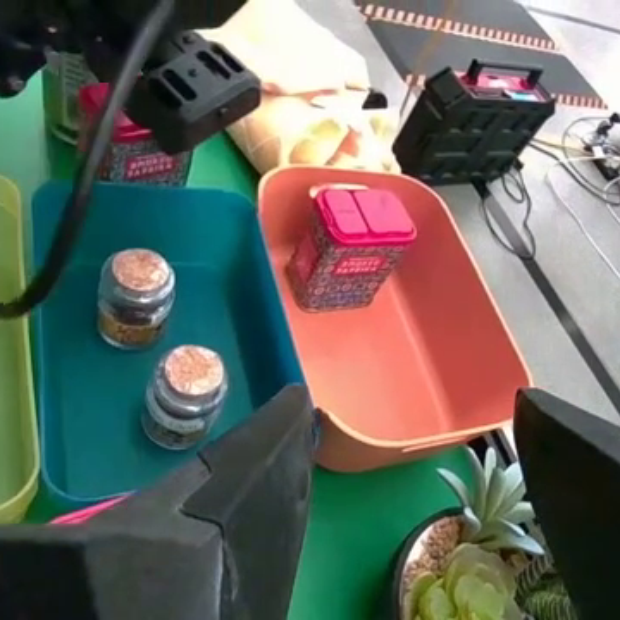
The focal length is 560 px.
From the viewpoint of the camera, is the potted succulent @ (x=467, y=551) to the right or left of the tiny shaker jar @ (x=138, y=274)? right
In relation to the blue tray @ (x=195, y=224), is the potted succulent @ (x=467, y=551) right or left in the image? right
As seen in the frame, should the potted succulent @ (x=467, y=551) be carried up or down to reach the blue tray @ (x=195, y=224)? up
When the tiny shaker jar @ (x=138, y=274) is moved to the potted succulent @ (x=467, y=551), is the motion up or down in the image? down
